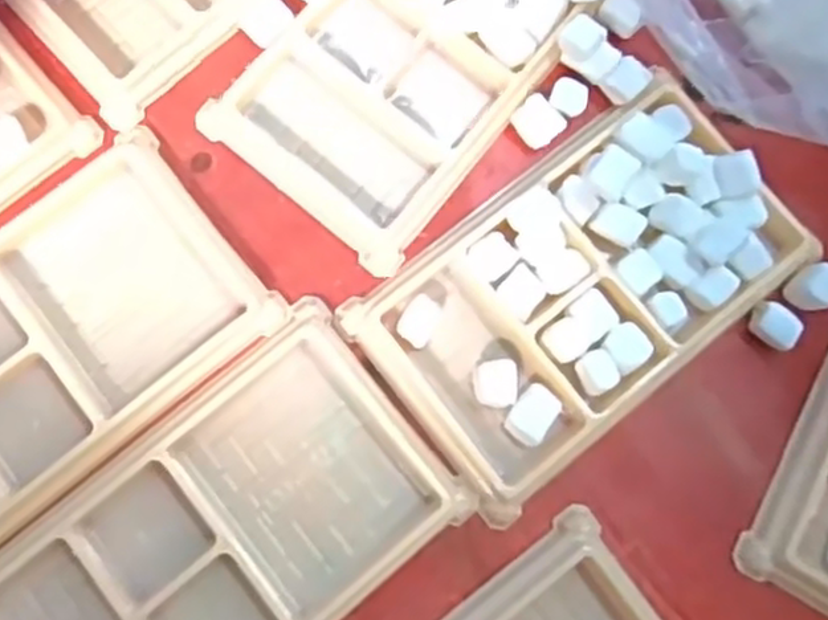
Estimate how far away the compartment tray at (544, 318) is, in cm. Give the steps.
Edges: (424, 434), (762, 181)
True span ≈ 13.0 cm
Span in the image = sqrt((762 - 424)^2 + (434 - 181)^2) = 422 px
Focal length ≈ 910 px
Distance = focal length * true span / span in the image = 910 * 13.0 / 422 = 28.0 cm
